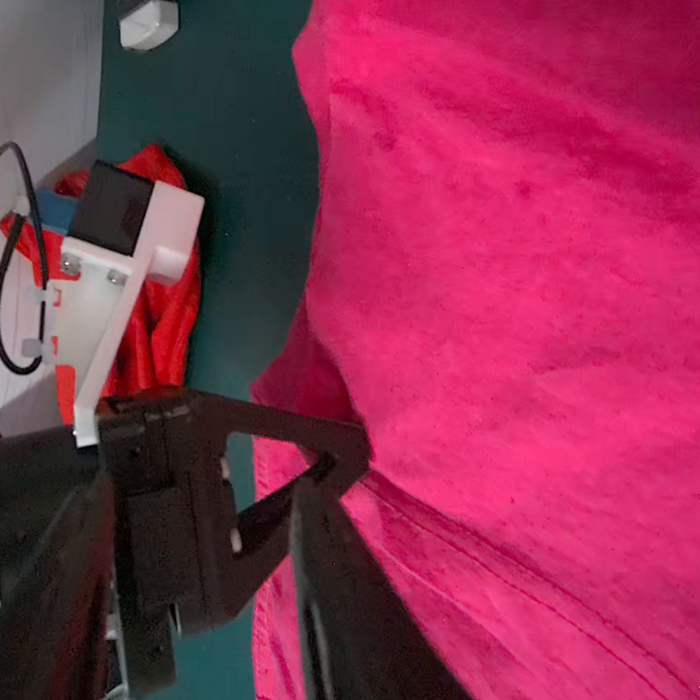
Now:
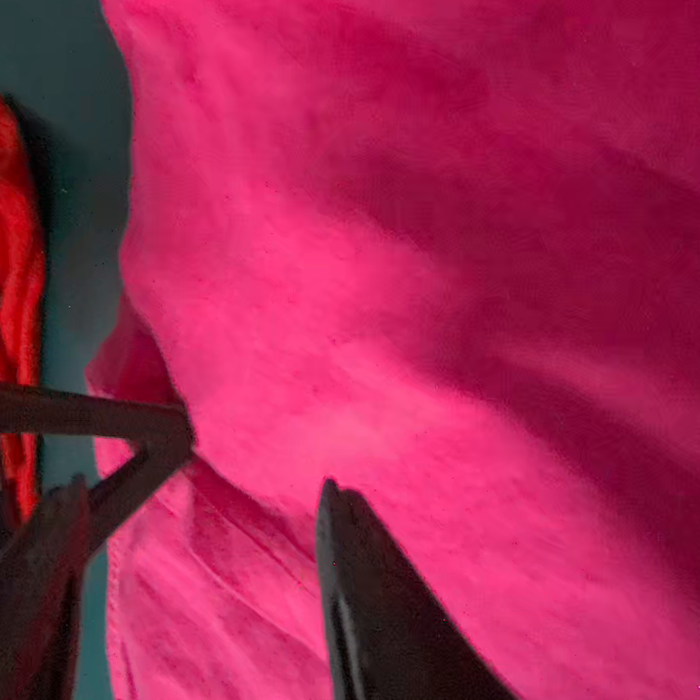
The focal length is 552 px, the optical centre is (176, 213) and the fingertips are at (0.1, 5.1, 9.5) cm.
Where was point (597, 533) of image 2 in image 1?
out of view
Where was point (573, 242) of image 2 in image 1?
out of view
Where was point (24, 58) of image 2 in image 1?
[183, 117]
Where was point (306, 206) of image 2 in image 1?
[511, 257]
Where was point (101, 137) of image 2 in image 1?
[263, 189]
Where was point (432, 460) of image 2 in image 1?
[634, 473]
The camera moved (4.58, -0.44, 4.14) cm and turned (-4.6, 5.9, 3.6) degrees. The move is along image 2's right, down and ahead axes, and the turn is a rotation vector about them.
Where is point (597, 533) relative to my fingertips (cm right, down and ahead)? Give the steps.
Match in image 1: out of view, so can't triangulate
Depth by eye ≈ 9.5 cm
Right of the camera ≈ 7.2 cm
Down from the camera ≈ 5.1 cm
Offset = (right, down, depth) − fingertips = (7.2, 5.1, 9.5) − (0.1, 5.1, 9.5) = (7.1, 0.0, 0.0) cm
Is that point where the fingertips would close? no
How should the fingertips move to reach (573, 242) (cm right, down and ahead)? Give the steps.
Match in image 1: out of view, so can't triangulate
Depth by eye ≈ 9.5 cm
Right of the camera = (x − centre x) × depth ÷ focal length = (573 − 176) × 9.5 ÷ 552 = 6.8 cm
Down from the camera = (y − centre y) × depth ÷ focal length = (242 − 213) × 9.5 ÷ 552 = 0.5 cm
Offset = (right, down, depth) − fingertips = (6.8, 0.5, 9.5) − (0.1, 5.1, 9.5) = (6.7, -4.6, 0.0) cm
Is that point where the fingertips would close? no
